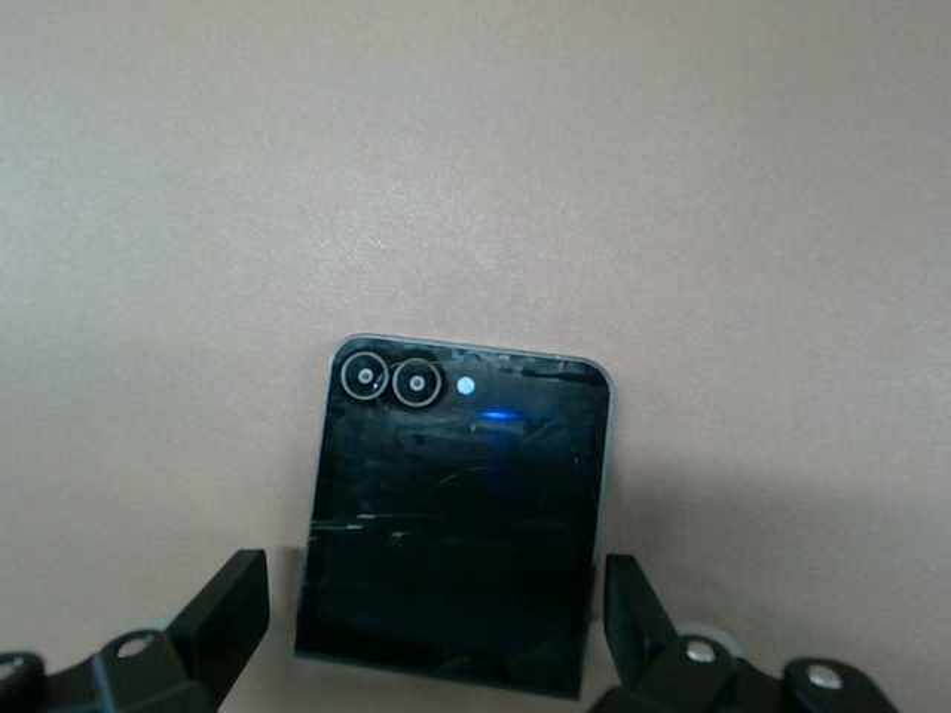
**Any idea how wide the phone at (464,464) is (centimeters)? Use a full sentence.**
The true width of the phone at (464,464) is 7.1 centimeters.

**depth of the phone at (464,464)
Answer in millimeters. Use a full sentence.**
The phone at (464,464) lies at roughly 144 millimeters from the camera.

